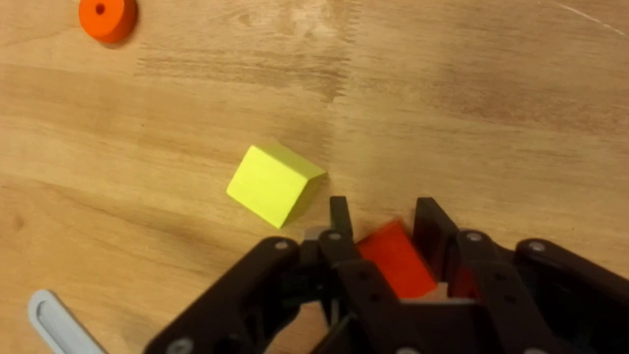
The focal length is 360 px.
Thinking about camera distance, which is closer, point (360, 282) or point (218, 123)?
point (360, 282)

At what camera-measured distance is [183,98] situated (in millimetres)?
218

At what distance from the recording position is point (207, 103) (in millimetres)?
213

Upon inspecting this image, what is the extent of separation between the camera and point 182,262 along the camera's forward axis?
0.215 m

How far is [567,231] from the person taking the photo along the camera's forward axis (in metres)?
0.163

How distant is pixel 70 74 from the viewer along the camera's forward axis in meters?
0.241

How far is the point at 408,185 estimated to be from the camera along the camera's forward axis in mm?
182

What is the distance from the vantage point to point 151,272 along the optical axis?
0.221 meters

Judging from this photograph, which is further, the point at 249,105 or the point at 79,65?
the point at 79,65

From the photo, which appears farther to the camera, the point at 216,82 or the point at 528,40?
the point at 216,82

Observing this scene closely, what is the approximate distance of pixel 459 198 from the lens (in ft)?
0.576

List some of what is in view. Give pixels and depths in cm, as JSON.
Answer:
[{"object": "red cube", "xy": [395, 261], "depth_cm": 15.2}]

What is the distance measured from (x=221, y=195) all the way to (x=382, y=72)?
0.369 ft

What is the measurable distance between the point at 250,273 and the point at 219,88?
0.139 metres

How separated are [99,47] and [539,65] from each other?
0.842 ft

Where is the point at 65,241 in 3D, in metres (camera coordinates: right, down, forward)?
(-0.166, 0.041, 0.239)

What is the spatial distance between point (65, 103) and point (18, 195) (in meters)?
0.074

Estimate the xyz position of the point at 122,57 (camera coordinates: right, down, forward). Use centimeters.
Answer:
(-12.4, -7.7, 23.0)
